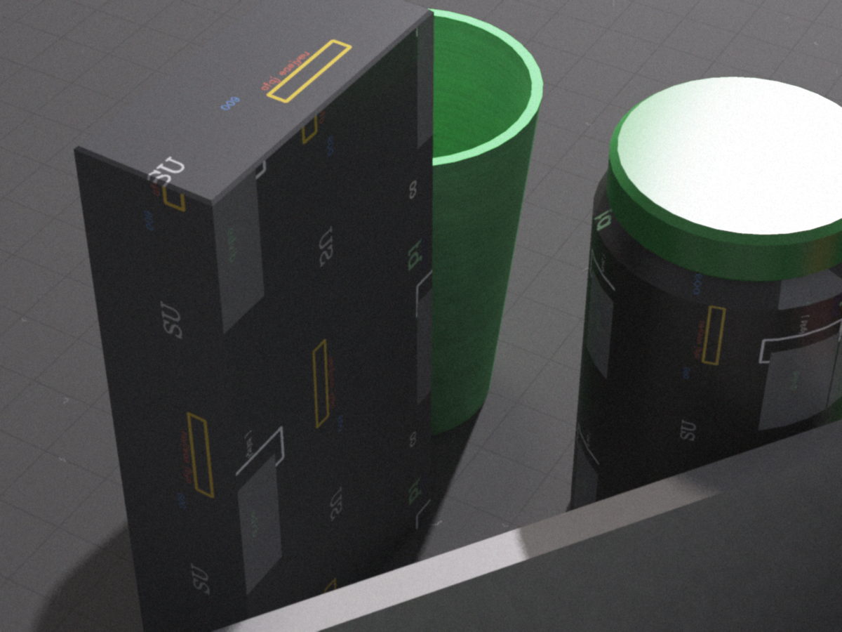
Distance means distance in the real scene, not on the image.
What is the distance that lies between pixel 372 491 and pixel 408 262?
0.236 ft

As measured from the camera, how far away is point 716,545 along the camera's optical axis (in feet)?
1.633

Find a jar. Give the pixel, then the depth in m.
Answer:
[710, 283], 0.473 m

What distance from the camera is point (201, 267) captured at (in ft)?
1.379

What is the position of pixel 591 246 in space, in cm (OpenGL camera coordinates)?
(4.4, 1.8, -50.6)

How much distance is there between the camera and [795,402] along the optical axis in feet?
1.626

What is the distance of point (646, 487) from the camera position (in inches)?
19.10

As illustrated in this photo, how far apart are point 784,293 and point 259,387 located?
130 millimetres

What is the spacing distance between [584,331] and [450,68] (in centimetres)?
10.4

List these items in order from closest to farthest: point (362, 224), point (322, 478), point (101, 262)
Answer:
point (101, 262), point (362, 224), point (322, 478)

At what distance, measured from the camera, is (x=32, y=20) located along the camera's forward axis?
78.0 centimetres

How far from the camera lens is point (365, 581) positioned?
1.517 ft

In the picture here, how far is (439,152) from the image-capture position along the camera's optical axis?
1.971 ft

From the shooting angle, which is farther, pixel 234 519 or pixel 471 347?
pixel 471 347

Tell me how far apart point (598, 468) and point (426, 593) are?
93mm

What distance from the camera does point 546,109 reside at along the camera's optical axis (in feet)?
2.411

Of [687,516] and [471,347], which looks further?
[471,347]

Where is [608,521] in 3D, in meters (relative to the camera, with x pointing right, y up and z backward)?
(0.046, -0.051, -0.477)
